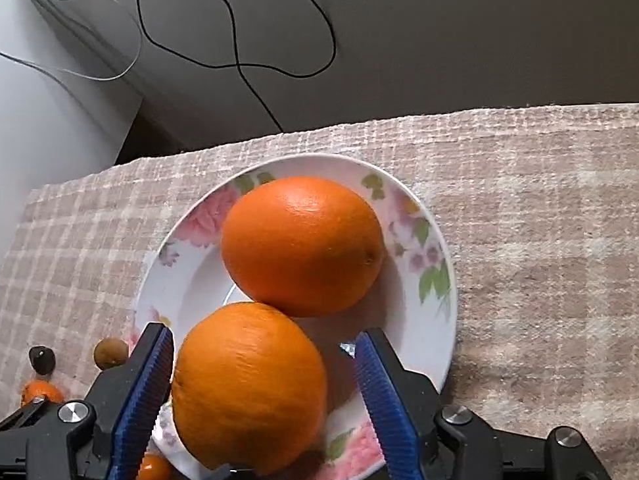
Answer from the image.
The estimated width of the back orange near column 302, row 245 is 7 cm.
The camera sees the flowered plate at a depth of 16 cm.
The depth of the back orange near column 302, row 245 is 16 cm.
The distance separating the back orange near column 302, row 245 and the flowered plate near column 412, row 301 is roughly 6 cm.
